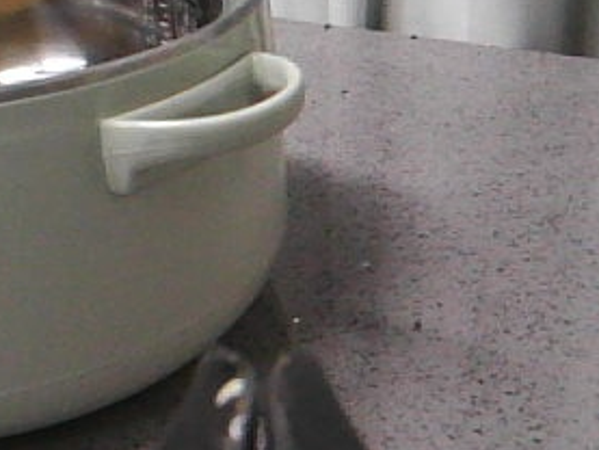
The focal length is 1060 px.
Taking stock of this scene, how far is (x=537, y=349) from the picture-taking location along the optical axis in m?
0.412

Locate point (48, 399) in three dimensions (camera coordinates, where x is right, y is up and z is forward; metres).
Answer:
(-0.081, -0.056, 0.345)

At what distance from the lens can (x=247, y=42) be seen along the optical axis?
1.130 ft

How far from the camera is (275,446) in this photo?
0.307 ft

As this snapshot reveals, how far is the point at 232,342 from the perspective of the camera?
417mm

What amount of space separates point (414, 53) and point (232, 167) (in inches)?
14.75

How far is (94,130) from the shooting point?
0.310 m

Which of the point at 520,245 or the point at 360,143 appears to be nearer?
the point at 520,245

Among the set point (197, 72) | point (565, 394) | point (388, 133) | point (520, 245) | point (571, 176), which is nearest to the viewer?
point (197, 72)

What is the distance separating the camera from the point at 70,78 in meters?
0.302

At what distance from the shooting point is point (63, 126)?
305mm

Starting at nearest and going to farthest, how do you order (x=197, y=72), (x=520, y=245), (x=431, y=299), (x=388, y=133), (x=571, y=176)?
(x=197, y=72) < (x=431, y=299) < (x=520, y=245) < (x=571, y=176) < (x=388, y=133)

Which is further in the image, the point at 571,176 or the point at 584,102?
the point at 584,102

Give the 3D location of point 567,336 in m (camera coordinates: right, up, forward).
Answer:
(0.104, -0.043, 0.421)

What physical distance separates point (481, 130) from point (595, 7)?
161mm

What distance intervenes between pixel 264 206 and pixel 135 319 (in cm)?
6.4

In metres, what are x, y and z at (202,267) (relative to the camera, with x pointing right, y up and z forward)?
(-0.033, -0.014, 0.355)

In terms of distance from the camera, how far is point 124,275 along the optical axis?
0.336 m

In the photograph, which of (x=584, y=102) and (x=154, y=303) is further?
(x=584, y=102)

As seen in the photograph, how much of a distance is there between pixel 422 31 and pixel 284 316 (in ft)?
1.128

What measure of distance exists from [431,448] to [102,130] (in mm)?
154

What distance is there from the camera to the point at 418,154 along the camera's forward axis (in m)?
0.564

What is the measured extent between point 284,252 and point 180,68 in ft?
0.554
